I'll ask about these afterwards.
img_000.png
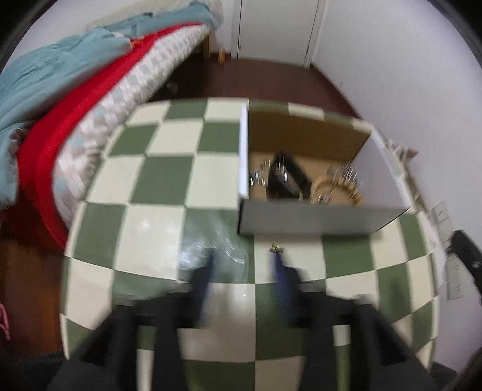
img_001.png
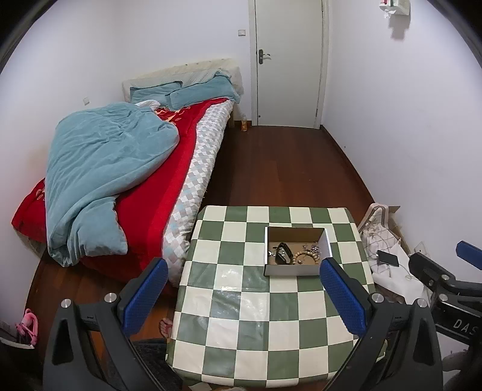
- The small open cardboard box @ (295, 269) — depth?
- 45.5 cm
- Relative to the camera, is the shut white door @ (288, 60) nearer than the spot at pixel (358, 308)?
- nope
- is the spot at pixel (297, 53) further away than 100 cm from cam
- yep
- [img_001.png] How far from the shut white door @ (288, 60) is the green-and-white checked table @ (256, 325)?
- 244.0 cm
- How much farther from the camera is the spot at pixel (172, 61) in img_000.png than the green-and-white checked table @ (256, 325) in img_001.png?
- 14.0 cm
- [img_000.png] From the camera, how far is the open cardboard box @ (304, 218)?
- 15.5 cm
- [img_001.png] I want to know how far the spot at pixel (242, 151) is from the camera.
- 185.1 cm
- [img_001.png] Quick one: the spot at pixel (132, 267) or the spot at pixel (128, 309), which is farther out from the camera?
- the spot at pixel (132, 267)
